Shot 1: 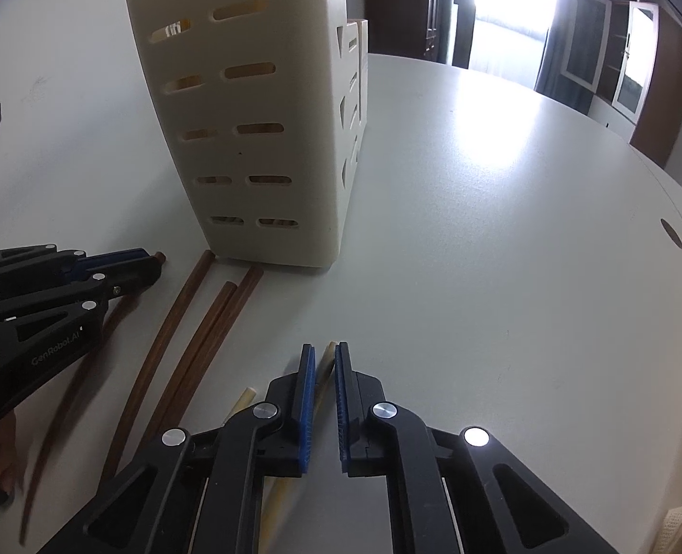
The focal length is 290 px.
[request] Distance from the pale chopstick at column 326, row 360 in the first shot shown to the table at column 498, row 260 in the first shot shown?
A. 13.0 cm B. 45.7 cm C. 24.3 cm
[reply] A
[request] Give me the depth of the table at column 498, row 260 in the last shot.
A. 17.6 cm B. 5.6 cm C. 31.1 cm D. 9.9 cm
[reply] A
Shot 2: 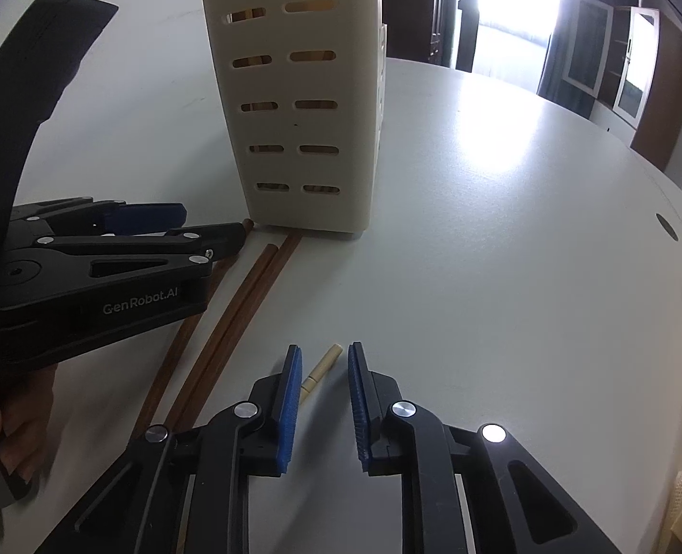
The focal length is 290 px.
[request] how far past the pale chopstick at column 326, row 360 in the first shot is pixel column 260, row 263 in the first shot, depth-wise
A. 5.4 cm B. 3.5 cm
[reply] B
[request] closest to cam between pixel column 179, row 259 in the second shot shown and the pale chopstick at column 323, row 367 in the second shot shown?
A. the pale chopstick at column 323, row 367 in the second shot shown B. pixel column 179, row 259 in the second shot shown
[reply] B
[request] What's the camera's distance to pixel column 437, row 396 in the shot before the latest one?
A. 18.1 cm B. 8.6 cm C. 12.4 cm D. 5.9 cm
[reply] C
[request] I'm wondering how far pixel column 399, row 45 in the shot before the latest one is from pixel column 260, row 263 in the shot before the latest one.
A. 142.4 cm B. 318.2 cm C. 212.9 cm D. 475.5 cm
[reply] C
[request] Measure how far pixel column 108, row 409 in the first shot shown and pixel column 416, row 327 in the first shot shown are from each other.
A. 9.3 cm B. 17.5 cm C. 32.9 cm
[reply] B
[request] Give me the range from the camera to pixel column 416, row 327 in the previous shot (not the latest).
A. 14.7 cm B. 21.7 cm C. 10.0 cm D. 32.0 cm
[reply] A
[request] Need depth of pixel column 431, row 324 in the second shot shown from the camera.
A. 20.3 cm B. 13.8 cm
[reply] B
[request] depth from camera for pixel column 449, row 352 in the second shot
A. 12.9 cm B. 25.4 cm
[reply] A
